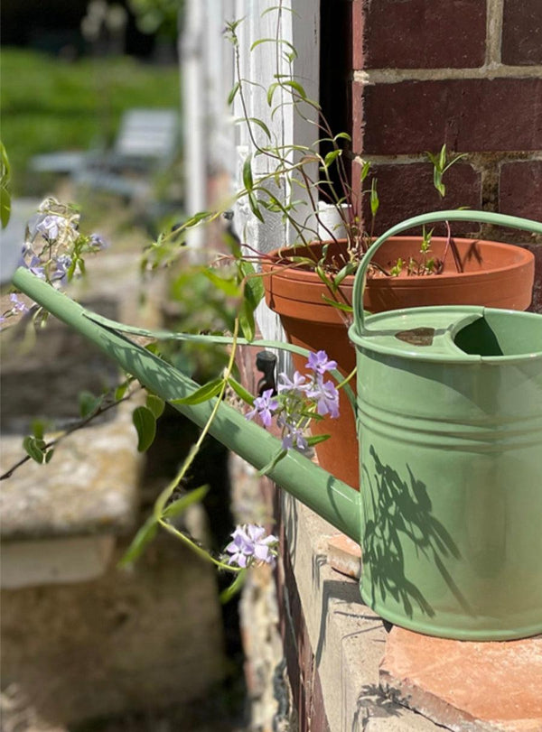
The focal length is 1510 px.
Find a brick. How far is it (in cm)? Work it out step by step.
Position in the image: (421, 193)
Edges: (364, 197), (481, 190)
Apparent span = sqrt((481 - 364)^2 + (197 - 190)^2) = 117 px
Actual span: about 10.4 cm
Depth = focal length * actual span / apparent span = 1510 * 10.4 / 117 = 134.2 cm
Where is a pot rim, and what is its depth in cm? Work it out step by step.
Position in the image: (414, 279)
Edges: (262, 268), (533, 260)
Apparent span = sqrt((533 - 262)^2 + (268 - 260)^2) = 271 px
Actual span: about 22.1 cm
Depth = focal length * actual span / apparent span = 1510 * 22.1 / 271 = 123.1 cm
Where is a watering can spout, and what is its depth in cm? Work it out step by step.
Position in the image: (200, 413)
Edges: (15, 273), (359, 522)
Apparent span = sqrt((359 - 15)^2 + (522 - 273)^2) = 425 px
Actual span: about 32.8 cm
Depth = focal length * actual span / apparent span = 1510 * 32.8 / 425 = 116.5 cm
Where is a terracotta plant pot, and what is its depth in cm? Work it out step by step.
Position in the image: (387, 293)
Edges: (294, 361), (511, 245)
Apparent span = sqrt((511 - 294)^2 + (361 - 245)^2) = 246 px
Actual span: about 20.3 cm
Depth = focal length * actual span / apparent span = 1510 * 20.3 / 246 = 124.6 cm
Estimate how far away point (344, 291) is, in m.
1.22
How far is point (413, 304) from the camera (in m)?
1.21
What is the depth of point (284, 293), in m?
1.25
